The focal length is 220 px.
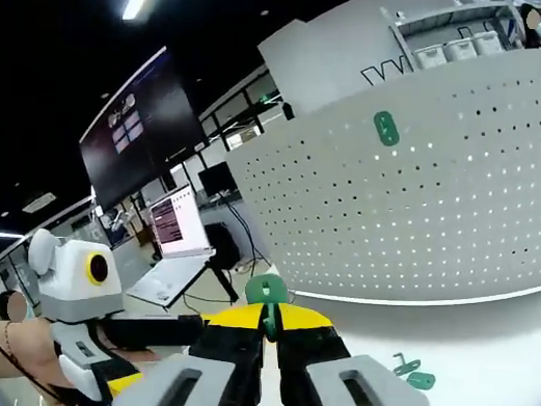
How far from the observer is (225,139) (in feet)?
15.041

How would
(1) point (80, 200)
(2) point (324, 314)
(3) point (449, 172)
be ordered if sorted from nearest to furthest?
(3) point (449, 172) < (2) point (324, 314) < (1) point (80, 200)

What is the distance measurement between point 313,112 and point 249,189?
21.4cm

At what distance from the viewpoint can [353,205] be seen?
31.9 centimetres

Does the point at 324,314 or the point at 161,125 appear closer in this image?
the point at 324,314

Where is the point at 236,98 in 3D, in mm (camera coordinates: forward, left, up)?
(4030, 684, 2109)

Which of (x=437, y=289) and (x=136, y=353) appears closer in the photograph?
(x=136, y=353)

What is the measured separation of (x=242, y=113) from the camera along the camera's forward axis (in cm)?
409.9

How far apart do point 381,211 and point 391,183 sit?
0.156ft

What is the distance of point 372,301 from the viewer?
0.375 meters

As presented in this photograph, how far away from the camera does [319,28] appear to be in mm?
2088

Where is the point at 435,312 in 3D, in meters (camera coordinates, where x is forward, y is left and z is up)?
(0.269, -0.290, -0.192)

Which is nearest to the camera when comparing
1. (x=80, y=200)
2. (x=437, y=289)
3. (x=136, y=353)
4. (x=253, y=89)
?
(x=136, y=353)

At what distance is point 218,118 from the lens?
14.703ft

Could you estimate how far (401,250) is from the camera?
296 mm

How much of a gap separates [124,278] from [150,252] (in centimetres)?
79.5

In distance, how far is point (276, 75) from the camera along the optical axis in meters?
2.605

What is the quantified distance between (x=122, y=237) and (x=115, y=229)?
0.686ft

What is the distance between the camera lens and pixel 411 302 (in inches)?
12.43

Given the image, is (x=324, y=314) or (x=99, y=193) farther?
(x=99, y=193)

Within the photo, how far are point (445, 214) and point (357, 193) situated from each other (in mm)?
138

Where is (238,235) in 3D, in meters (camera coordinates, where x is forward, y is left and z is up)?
(2.726, 0.403, -0.405)

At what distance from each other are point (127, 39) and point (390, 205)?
108.37 inches
